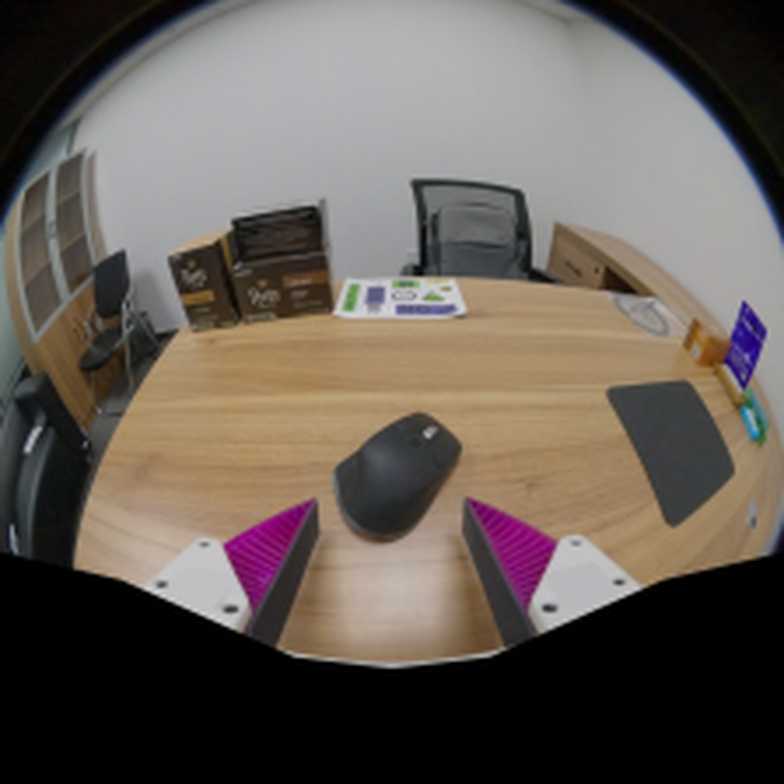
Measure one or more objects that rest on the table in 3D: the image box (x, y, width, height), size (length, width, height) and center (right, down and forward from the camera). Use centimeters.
- black computer mouse: [332, 413, 130, 126], [10.8, 7.3, 4.9], [0.8, 6.4, 23.1] cm

